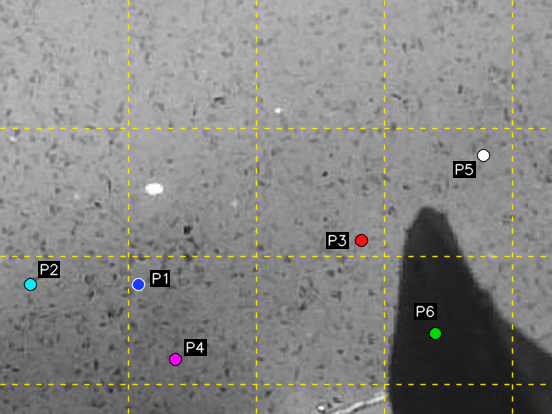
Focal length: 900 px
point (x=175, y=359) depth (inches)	10.0
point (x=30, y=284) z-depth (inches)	10.0
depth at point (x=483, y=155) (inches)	10.9
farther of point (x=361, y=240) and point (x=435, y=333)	point (x=361, y=240)
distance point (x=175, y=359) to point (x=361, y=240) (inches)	2.5
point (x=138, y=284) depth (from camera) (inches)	10.1
